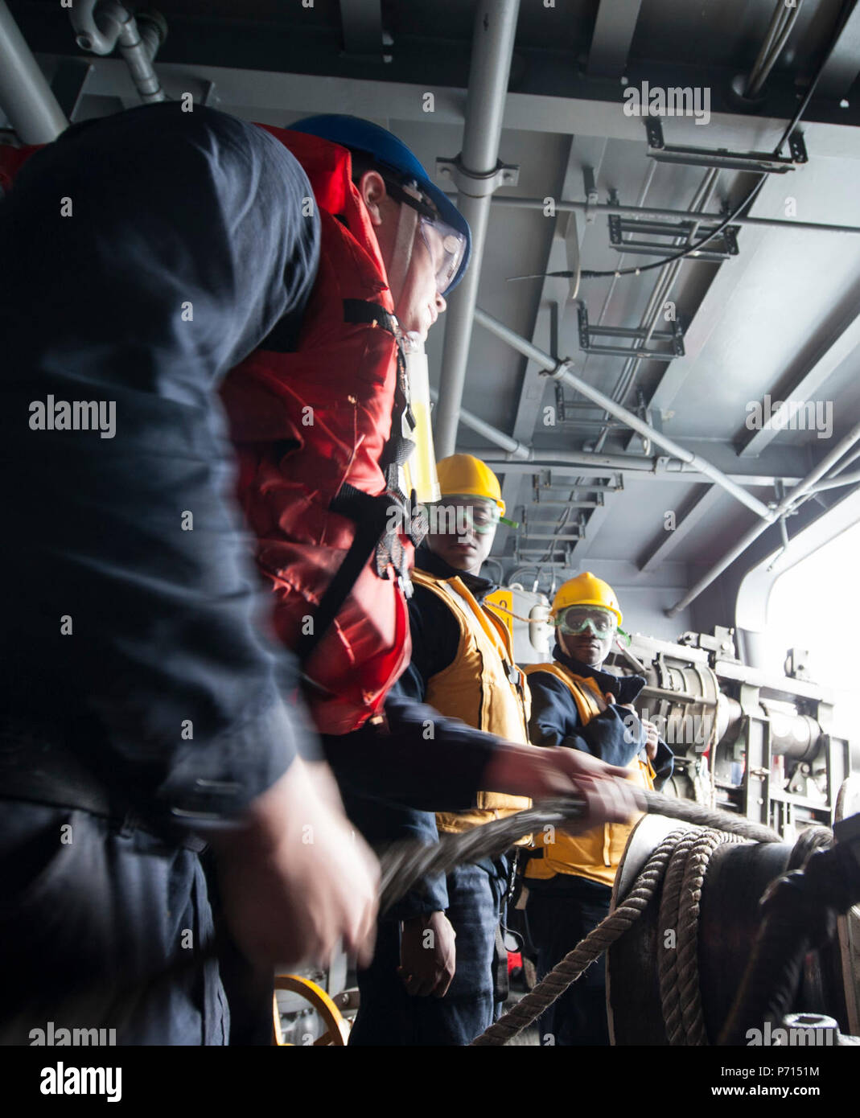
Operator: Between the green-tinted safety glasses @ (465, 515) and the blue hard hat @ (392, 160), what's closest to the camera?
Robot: blue hard hat
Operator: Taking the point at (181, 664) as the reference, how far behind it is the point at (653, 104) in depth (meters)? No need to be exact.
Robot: 1.7
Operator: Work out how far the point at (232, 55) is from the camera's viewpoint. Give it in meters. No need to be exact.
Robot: 2.2
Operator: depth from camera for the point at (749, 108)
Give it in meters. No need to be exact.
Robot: 2.3
